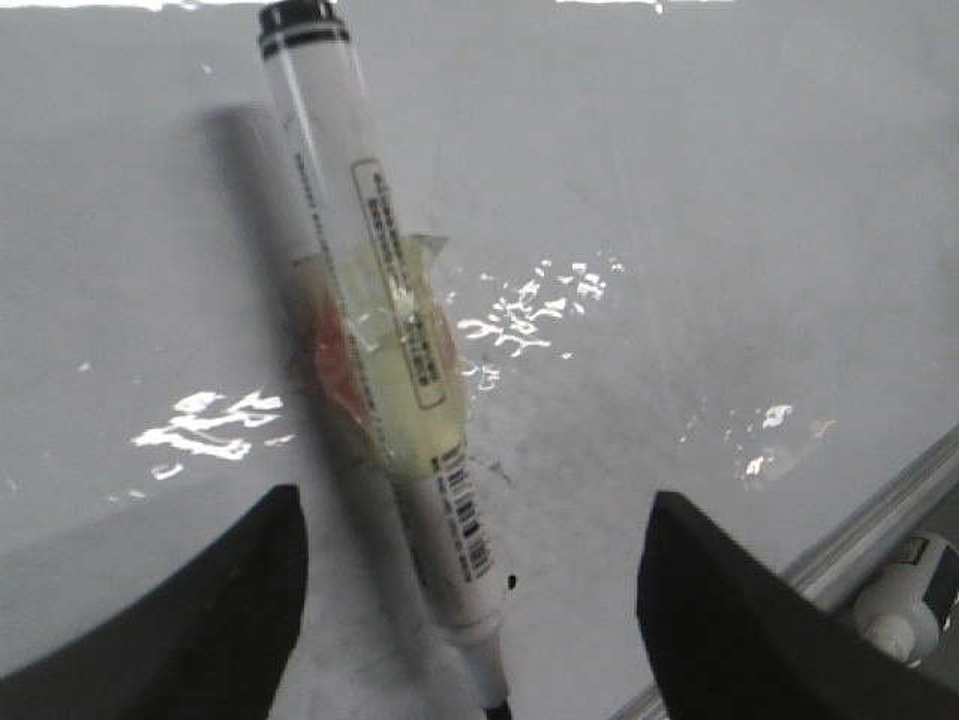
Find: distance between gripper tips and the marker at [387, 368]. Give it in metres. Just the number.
0.033
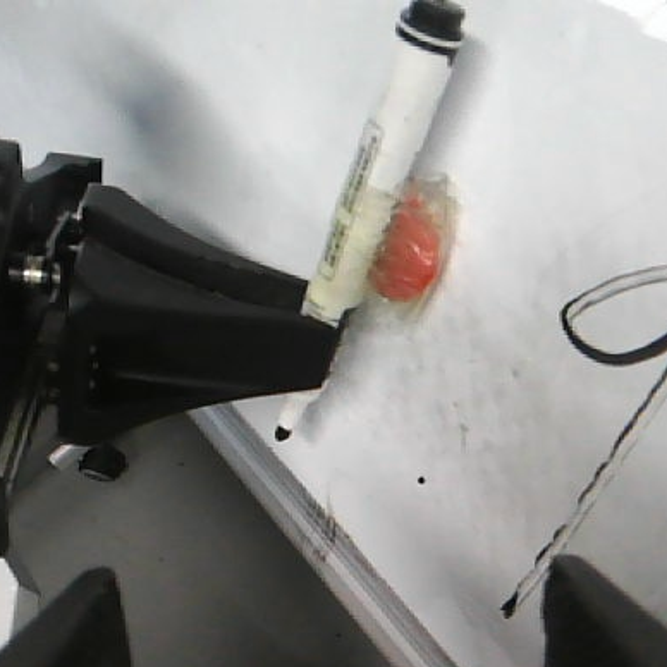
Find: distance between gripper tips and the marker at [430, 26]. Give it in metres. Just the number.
0.133
